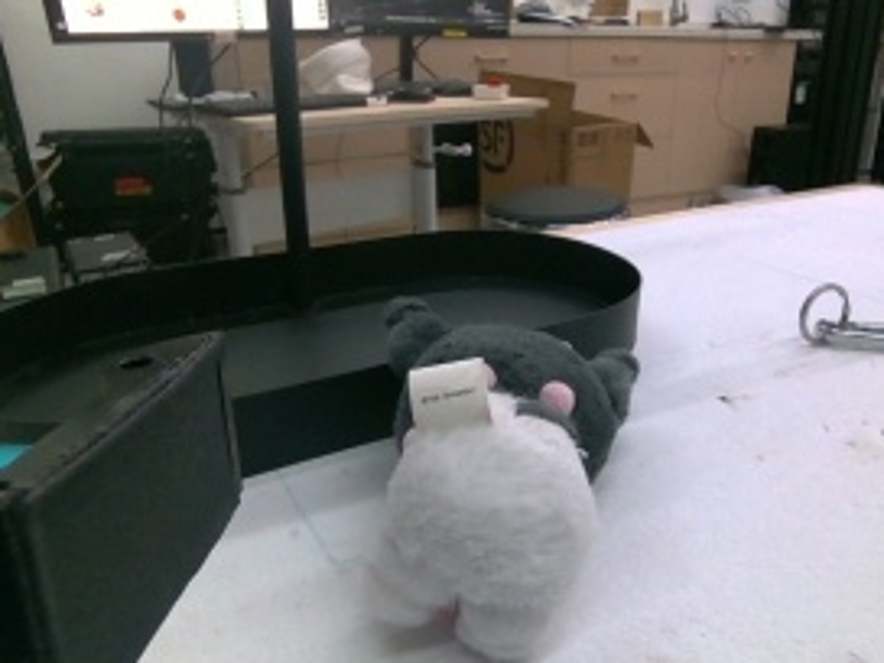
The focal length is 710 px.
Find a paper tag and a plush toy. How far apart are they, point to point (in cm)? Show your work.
Paper tag: pixel (450, 385), depth ≈ 16.0 cm
Plush toy: pixel (479, 560), depth ≈ 14.7 cm
Offset across the image ≈ 3.6 cm
Depth offset = 16.0 - 14.7 = 1.3 cm
Distance = √(offset across the image² + depth offset²) = √(3.6² + 1.3²) = 3.8 cm
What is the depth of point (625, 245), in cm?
51.0
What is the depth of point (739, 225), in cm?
56.5
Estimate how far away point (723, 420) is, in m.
0.272
